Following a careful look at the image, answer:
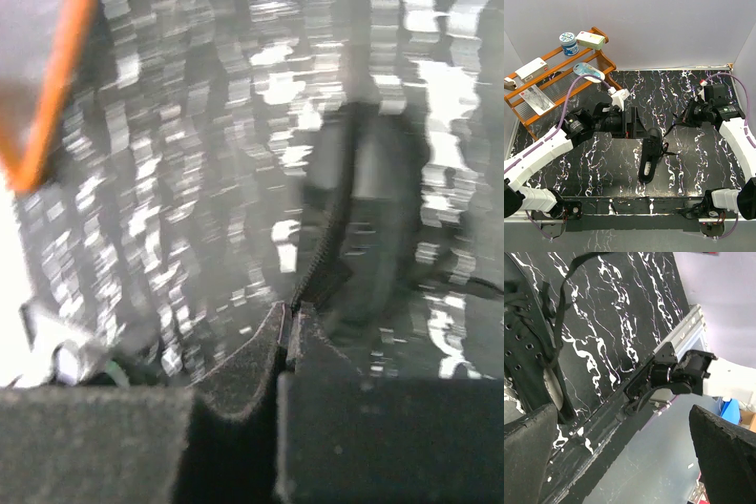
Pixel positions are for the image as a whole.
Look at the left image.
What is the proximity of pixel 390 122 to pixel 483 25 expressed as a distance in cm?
7.1

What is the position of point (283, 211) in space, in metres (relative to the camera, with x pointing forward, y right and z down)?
(0.376, 0.027, -0.033)

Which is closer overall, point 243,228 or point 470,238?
point 470,238

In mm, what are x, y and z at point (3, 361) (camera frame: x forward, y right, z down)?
(853, -427, 191)

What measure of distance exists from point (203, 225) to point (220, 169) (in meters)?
0.064

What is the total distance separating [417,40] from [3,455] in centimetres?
29.4

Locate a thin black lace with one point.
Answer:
(330, 245)

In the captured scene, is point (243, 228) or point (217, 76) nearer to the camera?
point (217, 76)

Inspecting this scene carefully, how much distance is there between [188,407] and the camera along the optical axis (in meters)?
0.039

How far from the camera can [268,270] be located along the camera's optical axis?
16.09 inches

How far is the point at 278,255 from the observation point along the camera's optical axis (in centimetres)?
39.4

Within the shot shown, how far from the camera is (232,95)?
379mm

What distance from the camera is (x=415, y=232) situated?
0.286m

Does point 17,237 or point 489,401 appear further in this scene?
point 17,237

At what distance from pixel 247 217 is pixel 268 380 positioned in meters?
0.331

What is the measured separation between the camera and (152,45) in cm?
43.0

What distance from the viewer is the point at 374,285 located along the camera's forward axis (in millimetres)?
294

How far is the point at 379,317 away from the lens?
0.340m
